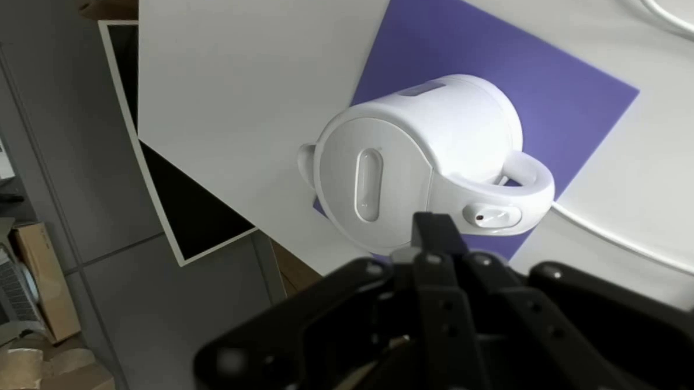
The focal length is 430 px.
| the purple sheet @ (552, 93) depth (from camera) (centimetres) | 40.2 |
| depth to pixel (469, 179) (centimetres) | 32.2 |
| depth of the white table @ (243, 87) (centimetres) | 64.5 |
